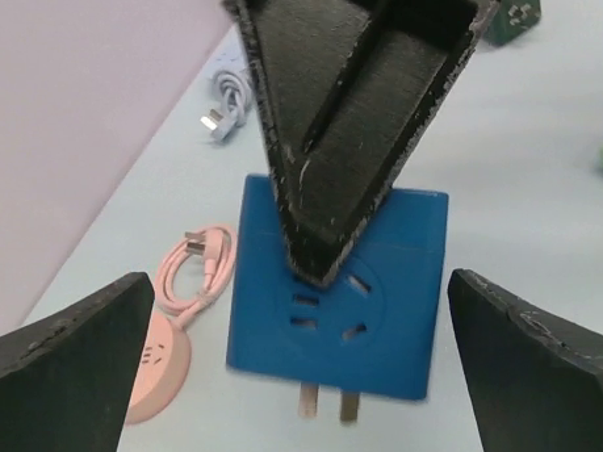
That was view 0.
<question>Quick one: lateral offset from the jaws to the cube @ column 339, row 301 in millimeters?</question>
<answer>12 millimetres right</answer>
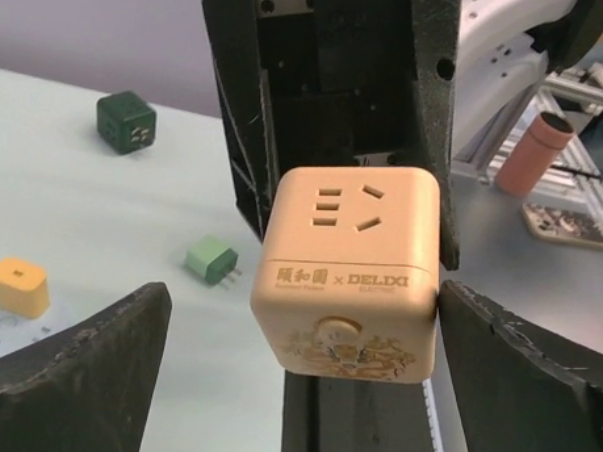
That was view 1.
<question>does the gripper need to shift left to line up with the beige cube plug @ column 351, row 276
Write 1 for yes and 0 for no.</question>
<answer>0</answer>
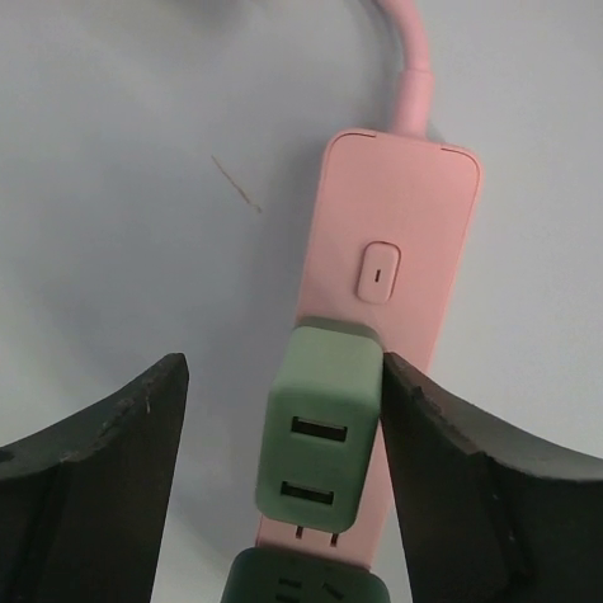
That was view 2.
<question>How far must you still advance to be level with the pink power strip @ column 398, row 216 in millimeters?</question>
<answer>23 millimetres</answer>
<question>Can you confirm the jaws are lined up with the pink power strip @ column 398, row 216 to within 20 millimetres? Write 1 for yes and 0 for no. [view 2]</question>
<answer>0</answer>
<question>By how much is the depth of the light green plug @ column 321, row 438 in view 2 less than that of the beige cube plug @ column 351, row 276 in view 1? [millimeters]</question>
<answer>40 millimetres</answer>
